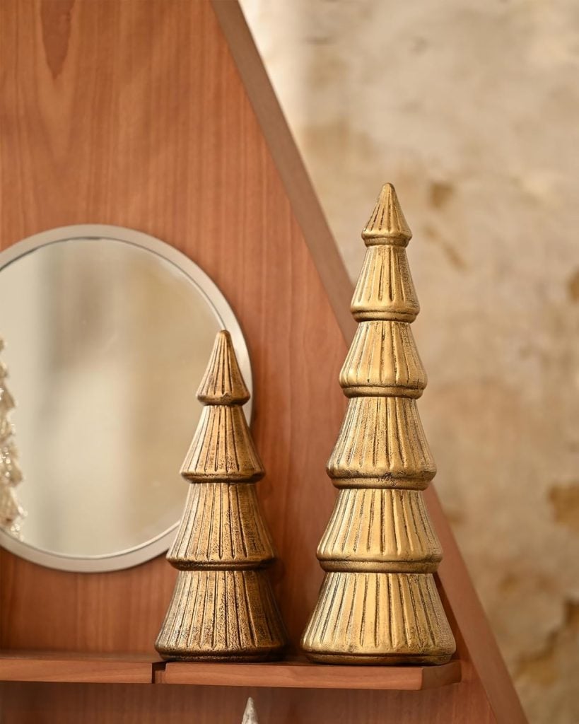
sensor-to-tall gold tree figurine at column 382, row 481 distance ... 101.3 centimeters
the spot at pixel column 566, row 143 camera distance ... 127.1 centimeters
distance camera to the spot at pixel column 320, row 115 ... 130.9 centimeters
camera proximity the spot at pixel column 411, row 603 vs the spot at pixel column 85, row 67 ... the spot at pixel column 411, row 603
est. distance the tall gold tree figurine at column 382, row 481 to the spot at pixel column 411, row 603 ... 8.0 centimeters
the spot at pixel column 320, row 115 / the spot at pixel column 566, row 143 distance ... 20.5 centimeters
